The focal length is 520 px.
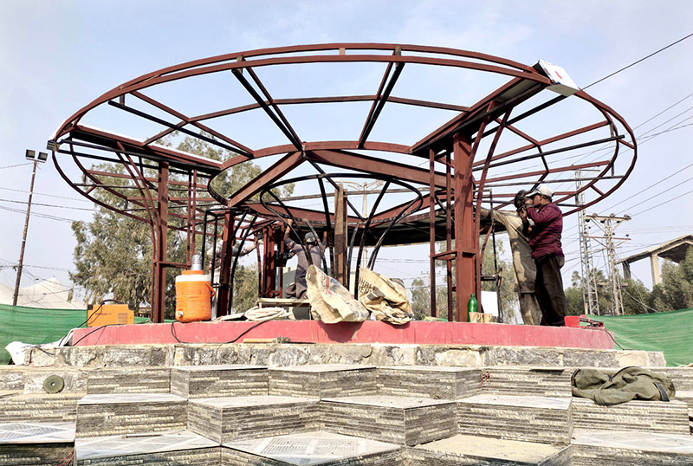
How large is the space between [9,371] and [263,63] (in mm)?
4886

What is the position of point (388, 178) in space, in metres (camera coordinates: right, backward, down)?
(0.73, -9.11, -0.95)

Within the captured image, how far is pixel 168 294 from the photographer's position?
98.3ft

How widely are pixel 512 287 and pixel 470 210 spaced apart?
4809 cm

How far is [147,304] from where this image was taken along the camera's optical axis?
30.8 m

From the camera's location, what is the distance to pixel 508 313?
162 ft

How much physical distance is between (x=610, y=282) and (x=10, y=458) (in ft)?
142

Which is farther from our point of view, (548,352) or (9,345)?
(9,345)

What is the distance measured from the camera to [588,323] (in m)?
8.29

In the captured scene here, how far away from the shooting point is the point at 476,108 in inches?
273

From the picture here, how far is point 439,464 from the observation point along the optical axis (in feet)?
9.75

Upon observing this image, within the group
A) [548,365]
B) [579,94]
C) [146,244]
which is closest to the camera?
[548,365]

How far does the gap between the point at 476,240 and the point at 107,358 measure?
491cm

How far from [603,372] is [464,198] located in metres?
3.02

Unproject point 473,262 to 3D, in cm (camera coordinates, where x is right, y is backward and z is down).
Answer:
(168, -688, 38)

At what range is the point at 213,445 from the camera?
3127 millimetres

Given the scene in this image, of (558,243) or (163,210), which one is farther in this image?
(163,210)

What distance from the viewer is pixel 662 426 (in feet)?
12.0

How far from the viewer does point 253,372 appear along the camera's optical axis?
4.08 meters

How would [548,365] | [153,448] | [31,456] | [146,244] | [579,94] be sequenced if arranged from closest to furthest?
[153,448], [31,456], [548,365], [579,94], [146,244]

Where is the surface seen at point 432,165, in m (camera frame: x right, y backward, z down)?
(1.31, -7.89, -1.02)

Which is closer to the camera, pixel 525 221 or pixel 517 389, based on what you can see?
pixel 517 389

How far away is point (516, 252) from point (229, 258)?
6.31m
